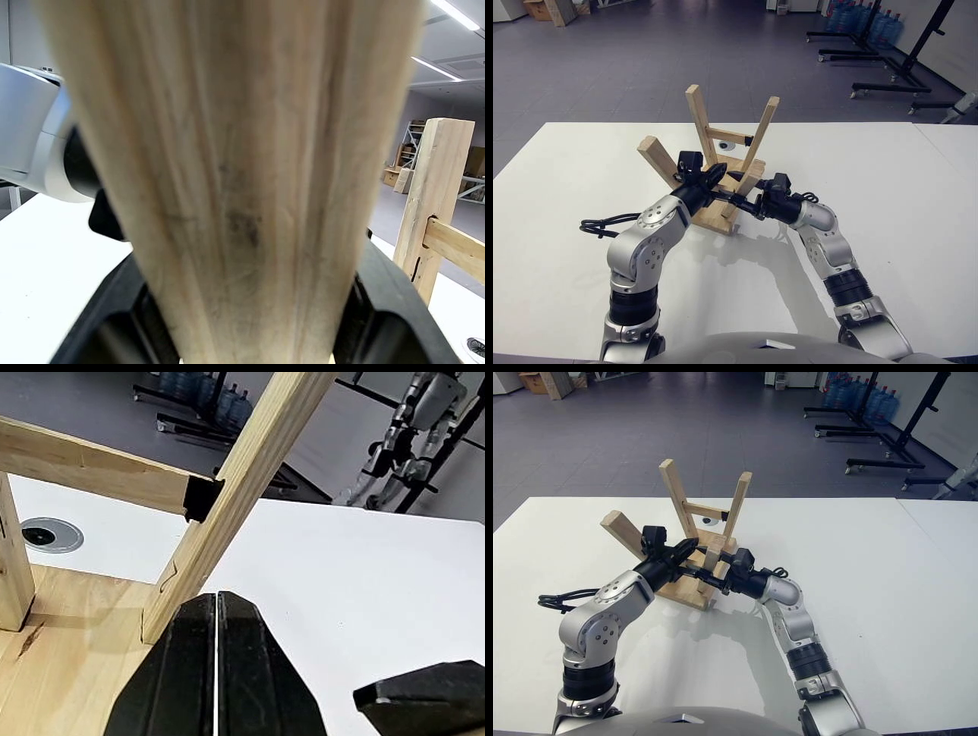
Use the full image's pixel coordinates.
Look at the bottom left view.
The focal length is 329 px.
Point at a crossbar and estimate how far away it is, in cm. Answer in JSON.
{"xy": [82, 461], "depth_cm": 16.2}
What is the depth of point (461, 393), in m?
1.72
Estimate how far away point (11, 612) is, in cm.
20.4
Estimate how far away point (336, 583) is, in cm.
44.8
